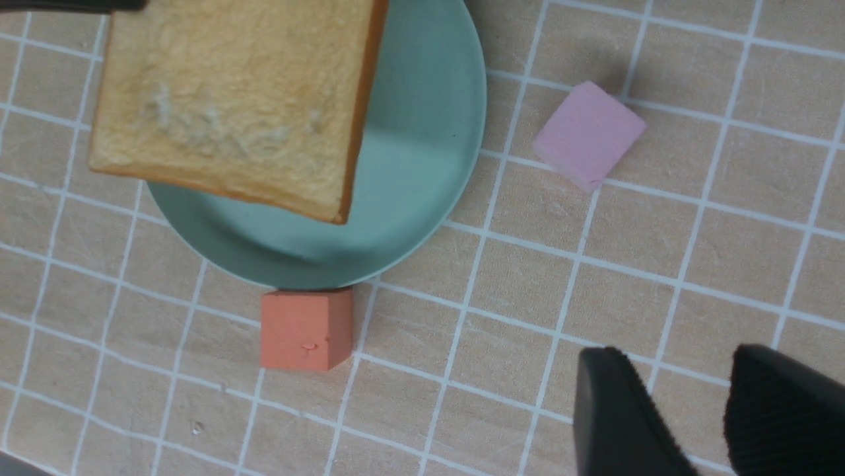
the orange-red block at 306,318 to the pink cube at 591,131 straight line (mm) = 156
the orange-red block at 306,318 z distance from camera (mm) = 285
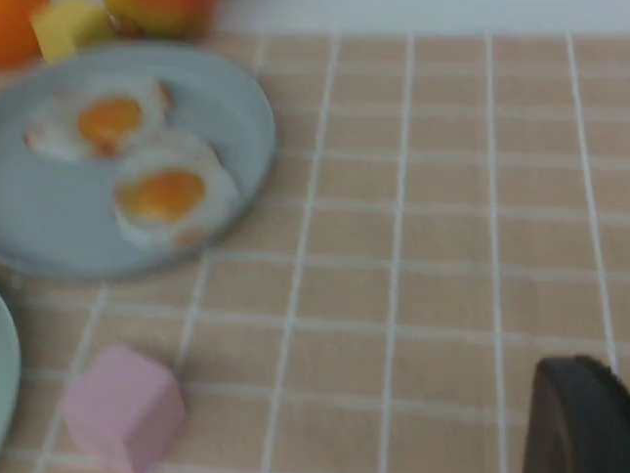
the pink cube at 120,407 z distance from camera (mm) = 355
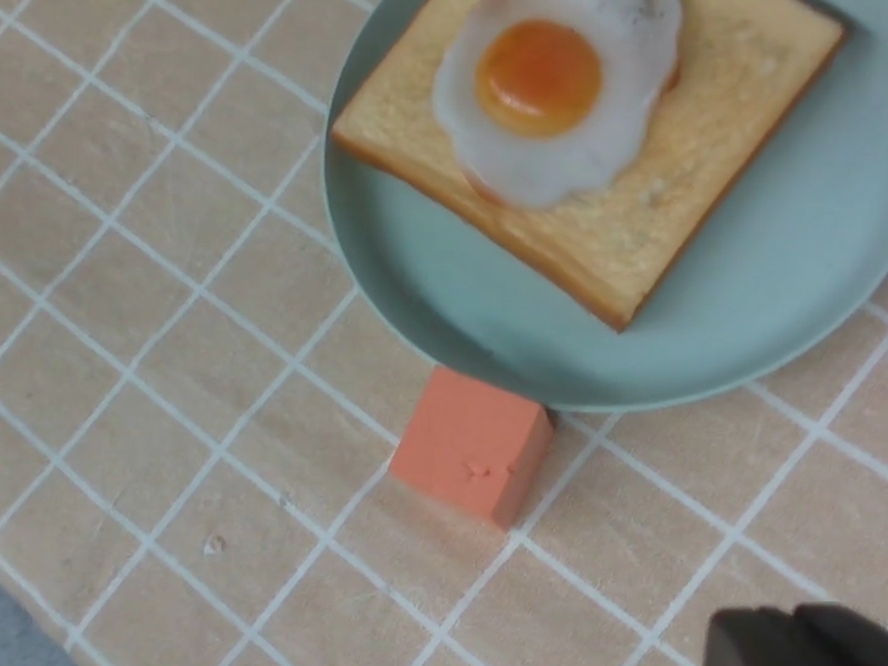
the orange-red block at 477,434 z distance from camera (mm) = 319
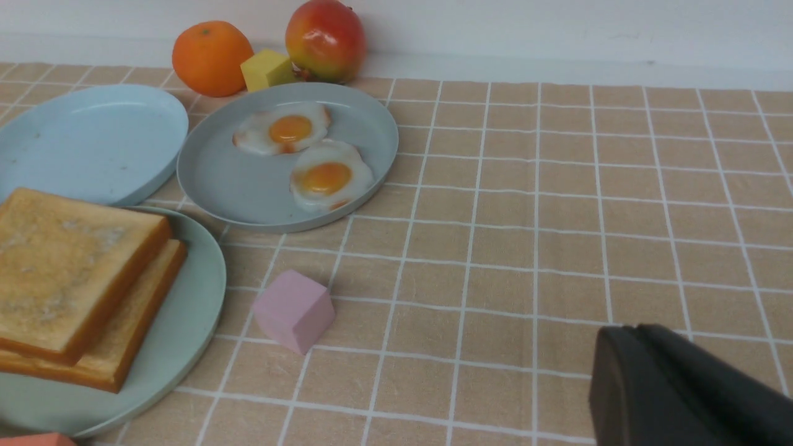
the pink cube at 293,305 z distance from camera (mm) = 348
